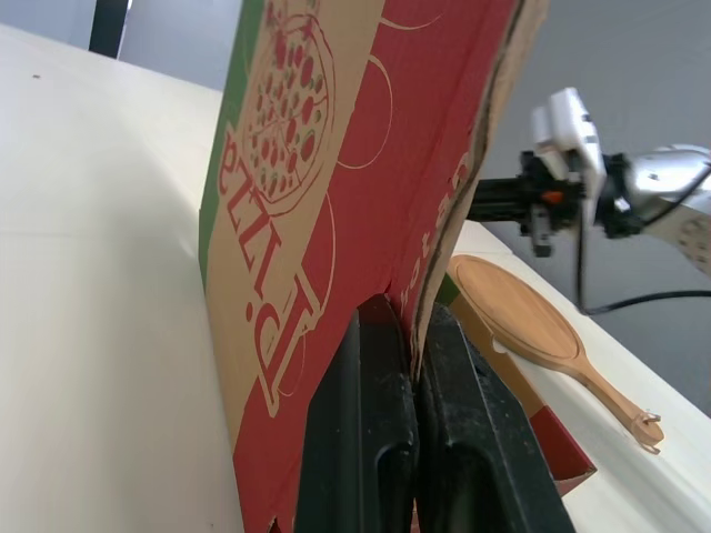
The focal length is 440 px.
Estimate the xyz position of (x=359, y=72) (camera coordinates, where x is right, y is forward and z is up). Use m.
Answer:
(0.001, 0.124, 0.055)

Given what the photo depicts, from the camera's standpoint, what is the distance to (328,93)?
0.467ft

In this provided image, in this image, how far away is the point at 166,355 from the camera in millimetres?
247

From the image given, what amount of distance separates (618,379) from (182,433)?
51.9cm

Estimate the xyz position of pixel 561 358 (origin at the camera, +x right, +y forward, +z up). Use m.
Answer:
(0.229, 0.488, -0.103)

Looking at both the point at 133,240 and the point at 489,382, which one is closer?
the point at 489,382

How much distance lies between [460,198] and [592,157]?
24.7 cm

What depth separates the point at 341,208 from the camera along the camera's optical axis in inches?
4.92

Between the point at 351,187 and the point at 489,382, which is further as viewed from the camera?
the point at 351,187

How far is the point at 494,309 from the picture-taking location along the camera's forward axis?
0.515m

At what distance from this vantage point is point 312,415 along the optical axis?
0.064 m

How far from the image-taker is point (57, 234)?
28.4 cm

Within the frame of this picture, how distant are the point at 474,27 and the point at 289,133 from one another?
105mm

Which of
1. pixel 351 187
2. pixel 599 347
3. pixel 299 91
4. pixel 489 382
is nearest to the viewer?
pixel 489 382

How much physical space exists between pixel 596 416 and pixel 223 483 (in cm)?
38.4

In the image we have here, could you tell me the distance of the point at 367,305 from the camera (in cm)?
8.4

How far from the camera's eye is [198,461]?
0.205 meters

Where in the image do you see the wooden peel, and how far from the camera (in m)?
[517,311], 0.540 m
